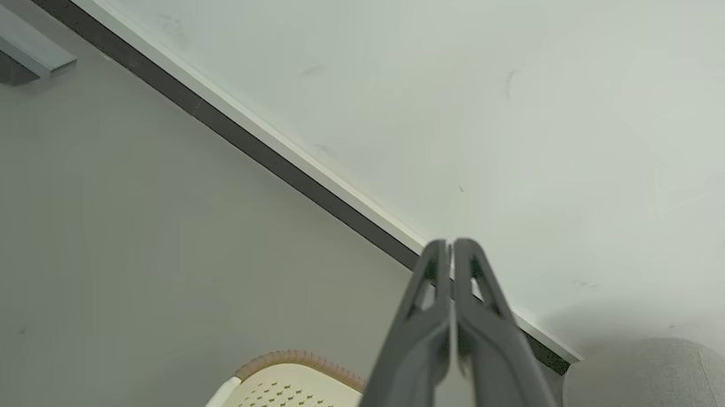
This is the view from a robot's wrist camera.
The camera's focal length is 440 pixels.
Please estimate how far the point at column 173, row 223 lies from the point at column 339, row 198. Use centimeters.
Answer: around 25.0 cm
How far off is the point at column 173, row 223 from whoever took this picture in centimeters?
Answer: around 60.2 cm
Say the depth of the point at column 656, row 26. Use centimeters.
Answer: around 46.2 cm
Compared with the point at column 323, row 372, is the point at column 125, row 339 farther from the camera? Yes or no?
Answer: yes
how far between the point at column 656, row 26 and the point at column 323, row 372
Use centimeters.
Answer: around 53.8 cm
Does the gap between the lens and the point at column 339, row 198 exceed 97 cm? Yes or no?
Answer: no
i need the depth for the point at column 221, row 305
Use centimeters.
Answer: around 57.1 cm
